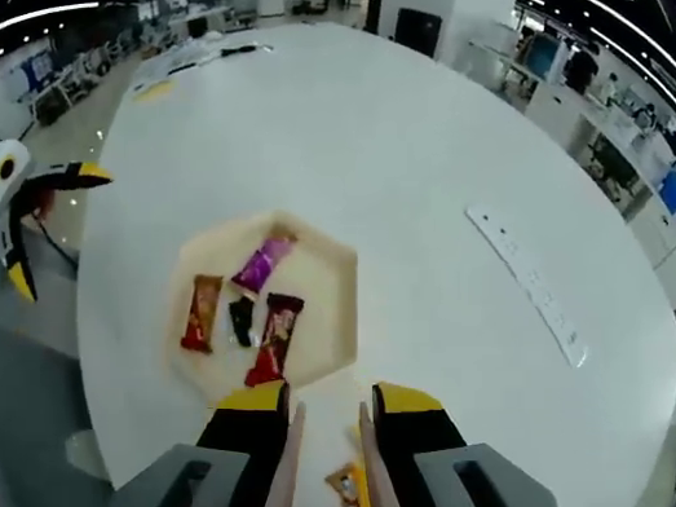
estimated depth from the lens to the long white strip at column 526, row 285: 315 millimetres
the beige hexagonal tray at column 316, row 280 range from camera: 292 millimetres
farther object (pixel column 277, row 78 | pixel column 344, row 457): Pixel column 277, row 78
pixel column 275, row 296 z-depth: 264 millimetres
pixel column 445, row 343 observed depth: 268 millimetres
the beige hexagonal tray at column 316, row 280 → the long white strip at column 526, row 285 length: 288 millimetres
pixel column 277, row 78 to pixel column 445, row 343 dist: 732 millimetres
